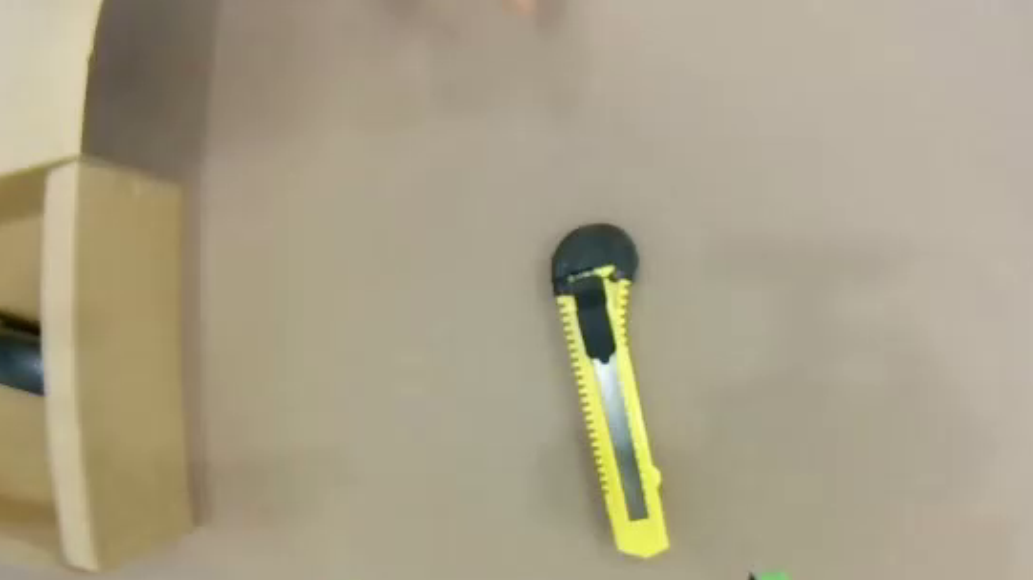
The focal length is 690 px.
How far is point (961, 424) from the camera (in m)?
0.290
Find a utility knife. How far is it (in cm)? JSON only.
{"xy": [610, 424], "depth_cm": 30.0}
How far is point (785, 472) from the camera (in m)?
0.300
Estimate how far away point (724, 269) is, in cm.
29.5
